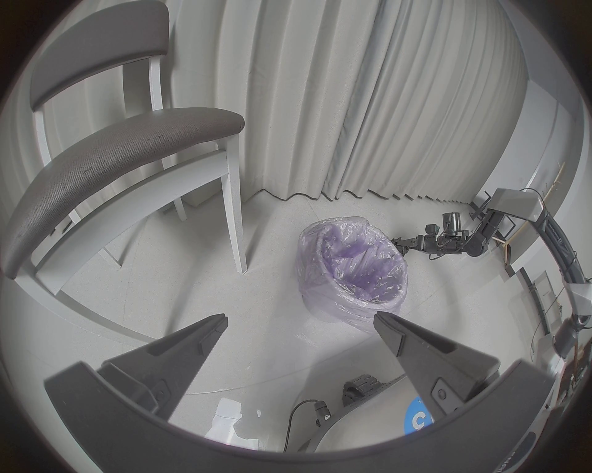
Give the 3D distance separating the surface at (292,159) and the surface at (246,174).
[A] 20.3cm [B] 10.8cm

A

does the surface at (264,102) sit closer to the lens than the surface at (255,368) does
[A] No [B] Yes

A

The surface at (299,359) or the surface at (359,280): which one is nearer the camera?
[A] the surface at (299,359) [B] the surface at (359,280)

A

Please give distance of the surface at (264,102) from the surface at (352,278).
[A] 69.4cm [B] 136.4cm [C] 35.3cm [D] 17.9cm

A

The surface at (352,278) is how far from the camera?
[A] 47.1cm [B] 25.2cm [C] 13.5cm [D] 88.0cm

A

